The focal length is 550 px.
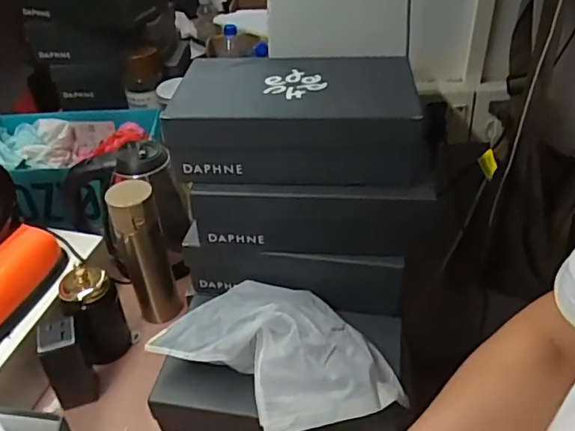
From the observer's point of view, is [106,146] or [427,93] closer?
[427,93]

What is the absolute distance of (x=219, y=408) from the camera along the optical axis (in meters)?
0.642

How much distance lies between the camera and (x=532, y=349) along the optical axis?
42.4 centimetres

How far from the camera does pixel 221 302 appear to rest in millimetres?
667

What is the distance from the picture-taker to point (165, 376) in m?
0.677

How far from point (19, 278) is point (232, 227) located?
30.4 centimetres

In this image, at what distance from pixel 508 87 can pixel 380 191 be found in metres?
0.266

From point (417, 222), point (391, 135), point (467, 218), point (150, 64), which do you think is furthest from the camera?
point (150, 64)

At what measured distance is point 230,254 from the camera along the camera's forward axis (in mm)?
721

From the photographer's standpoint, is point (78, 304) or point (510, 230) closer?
point (78, 304)

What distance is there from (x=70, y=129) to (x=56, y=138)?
3.4cm

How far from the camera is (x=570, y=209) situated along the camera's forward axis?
2.766 ft

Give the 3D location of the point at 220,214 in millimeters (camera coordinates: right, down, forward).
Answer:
(-83, -1, 679)

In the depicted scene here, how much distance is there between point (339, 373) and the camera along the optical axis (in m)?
0.581

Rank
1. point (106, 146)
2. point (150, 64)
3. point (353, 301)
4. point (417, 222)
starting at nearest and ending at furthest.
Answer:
point (417, 222) → point (353, 301) → point (106, 146) → point (150, 64)

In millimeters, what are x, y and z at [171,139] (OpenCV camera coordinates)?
(-131, -86, 617)

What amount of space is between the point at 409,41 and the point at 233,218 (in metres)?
0.333

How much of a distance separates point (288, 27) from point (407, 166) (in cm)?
31.6

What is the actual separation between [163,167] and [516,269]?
0.593 m

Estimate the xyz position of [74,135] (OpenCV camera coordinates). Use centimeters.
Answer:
(-44.1, -16.7, 113.0)

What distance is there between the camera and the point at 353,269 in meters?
0.719

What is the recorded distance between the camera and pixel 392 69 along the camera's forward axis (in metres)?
0.728

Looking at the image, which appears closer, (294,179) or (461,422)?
(461,422)
